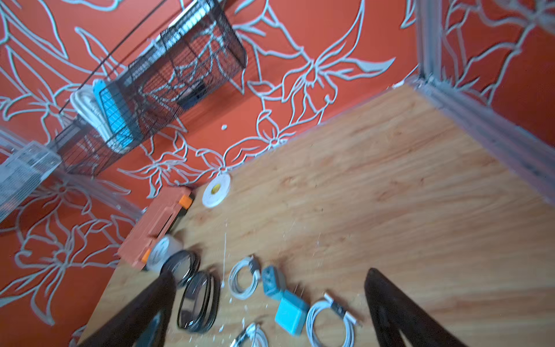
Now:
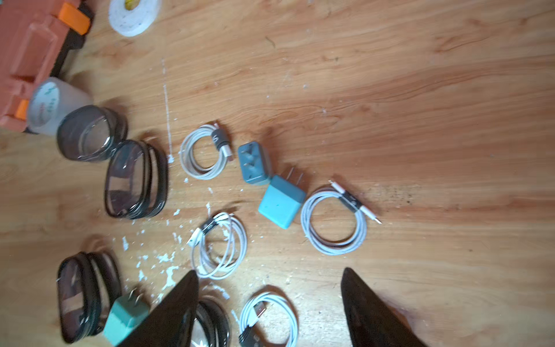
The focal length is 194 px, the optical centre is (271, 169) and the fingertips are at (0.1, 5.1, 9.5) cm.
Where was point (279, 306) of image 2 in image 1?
out of view
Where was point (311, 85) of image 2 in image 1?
[308, 226]
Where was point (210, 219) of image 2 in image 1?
[243, 331]
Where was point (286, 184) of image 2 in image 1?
[294, 297]
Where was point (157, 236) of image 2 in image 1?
out of view
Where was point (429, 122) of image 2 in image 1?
[383, 244]
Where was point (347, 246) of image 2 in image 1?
out of view
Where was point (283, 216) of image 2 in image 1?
[291, 324]
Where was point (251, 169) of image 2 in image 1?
[268, 284]
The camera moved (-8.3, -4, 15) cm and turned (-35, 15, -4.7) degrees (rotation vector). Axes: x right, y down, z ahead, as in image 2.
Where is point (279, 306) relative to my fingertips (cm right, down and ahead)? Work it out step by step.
In image 1: out of view, so can't triangulate
Depth by eye ≈ 22.3 cm
Right of the camera ≈ 0.9 cm
Down from the camera ≈ 14.7 cm
From the fingertips = (right, down, depth) - fingertips = (0.9, 14.7, 22.3) - (0.1, 5.1, 9.5) = (0.8, 9.6, 12.8) cm
Between the fingers? no
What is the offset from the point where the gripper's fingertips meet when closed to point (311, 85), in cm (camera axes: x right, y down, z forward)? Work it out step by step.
In image 1: (308, 226)
Lens distortion: small
Corrected for the turn = (308, 226) rotated by (35, -15, 4.7) degrees = (256, 104)
Parallax in x = 256 - 311 = -55 px
Pixels from centre = 256 - 271 = -15 px
Depth = (focal length × move right - pixels from centre × move ahead) / parallax = (194 × (-8.3) - (-15) × 15) / (-55) = (-1610.2 - (-225)) / (-55) = -1385.2 / (-55) = 25.2 cm
Right of the camera ≈ 5.2 cm
Down from the camera ≈ -10.1 cm
From the fingertips = (right, down, depth) - fingertips = (5.2, -10.1, 25.2) - (0.1, 5.1, 9.5) = (5.1, -15.2, 15.7) cm
Between the fingers? no
